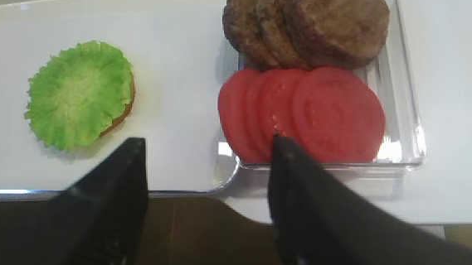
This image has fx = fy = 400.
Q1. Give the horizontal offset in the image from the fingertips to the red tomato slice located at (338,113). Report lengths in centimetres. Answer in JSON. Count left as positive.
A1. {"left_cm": -10.5}

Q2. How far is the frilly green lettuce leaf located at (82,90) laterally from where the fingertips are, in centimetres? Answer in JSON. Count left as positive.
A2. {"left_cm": 12.6}

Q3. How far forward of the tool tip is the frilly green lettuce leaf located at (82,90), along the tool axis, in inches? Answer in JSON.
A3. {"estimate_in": 10.8}

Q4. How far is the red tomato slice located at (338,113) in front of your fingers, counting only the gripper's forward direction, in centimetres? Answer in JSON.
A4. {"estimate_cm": 18.9}

